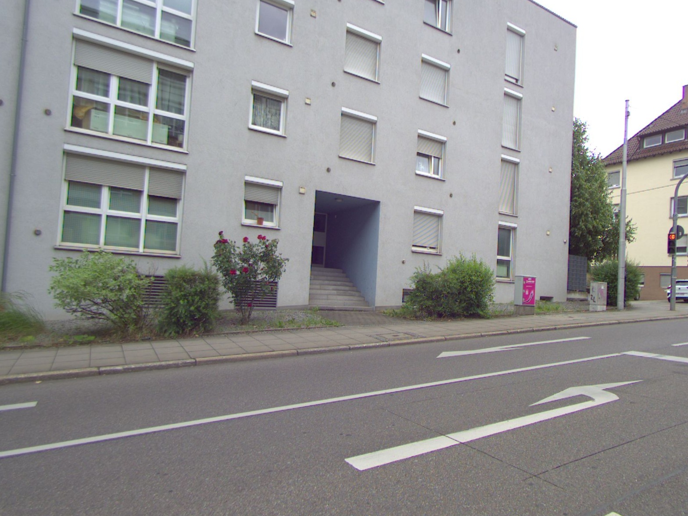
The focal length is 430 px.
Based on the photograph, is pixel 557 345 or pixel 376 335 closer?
pixel 557 345

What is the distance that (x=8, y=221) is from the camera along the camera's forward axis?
10.0m

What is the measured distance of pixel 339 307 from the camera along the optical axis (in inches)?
563

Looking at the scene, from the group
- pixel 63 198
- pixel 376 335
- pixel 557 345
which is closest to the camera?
pixel 557 345

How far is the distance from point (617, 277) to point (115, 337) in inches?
709

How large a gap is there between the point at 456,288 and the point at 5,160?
1200cm

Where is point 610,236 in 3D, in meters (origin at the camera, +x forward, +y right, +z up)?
(21.07, 13.20, 1.01)

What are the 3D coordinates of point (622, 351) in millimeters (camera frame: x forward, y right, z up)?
(7992, 5241, -1686)

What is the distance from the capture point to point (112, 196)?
11235 mm

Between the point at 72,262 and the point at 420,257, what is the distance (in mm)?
10827

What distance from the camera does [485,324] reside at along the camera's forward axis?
11.6m

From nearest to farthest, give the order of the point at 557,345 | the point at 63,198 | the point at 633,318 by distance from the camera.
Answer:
1. the point at 557,345
2. the point at 63,198
3. the point at 633,318

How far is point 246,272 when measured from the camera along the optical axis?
36.2 feet

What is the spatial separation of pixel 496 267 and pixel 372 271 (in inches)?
256

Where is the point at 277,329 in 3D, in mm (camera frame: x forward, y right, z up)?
(10016, -1539, -1585)

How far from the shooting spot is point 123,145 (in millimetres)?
11137

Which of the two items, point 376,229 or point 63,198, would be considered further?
point 376,229

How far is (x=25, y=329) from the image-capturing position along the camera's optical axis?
8.82m

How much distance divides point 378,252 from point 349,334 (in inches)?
221

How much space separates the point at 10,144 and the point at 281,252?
687 centimetres

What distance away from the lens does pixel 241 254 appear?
34.2ft

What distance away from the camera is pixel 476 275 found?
521 inches

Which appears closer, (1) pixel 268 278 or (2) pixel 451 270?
(1) pixel 268 278
